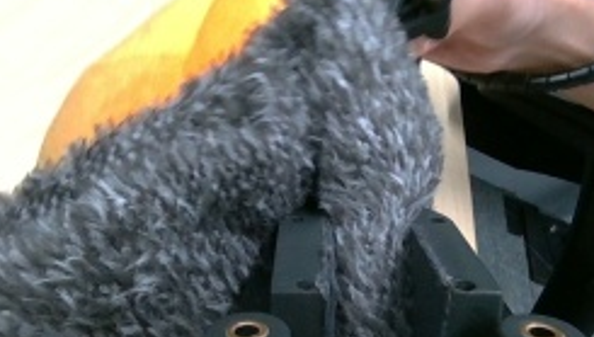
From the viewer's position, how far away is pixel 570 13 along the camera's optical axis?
0.282 m

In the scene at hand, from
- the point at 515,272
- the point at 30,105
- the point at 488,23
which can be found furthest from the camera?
the point at 515,272

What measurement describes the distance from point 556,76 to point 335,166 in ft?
0.875

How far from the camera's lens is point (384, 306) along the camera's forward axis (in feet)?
0.289

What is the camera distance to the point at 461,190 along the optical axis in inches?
13.73

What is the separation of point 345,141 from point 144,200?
0.035 meters

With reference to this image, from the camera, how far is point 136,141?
0.093 m

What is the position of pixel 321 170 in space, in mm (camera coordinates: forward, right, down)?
(92, 4, 1)

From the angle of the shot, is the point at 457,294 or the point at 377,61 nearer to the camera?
the point at 457,294

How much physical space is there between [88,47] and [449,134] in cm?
26.0

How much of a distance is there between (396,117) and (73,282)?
6.2 cm

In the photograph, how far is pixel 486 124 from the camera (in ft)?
4.368

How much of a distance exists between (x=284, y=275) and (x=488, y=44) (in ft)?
0.776

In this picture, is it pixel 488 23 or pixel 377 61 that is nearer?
pixel 377 61

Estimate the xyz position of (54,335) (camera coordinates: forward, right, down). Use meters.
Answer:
(0.088, -0.041, 0.028)

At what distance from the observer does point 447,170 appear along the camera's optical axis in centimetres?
36.2

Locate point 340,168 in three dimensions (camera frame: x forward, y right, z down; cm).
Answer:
(9.0, 0.8, 0.0)

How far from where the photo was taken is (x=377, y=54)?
9.4cm

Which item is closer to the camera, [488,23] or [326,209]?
[326,209]

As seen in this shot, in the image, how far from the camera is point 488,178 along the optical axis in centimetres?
150.0

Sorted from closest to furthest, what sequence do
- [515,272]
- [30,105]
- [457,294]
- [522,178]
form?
[457,294], [30,105], [515,272], [522,178]

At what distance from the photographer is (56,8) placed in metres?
0.378

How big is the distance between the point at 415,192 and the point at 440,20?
121 millimetres
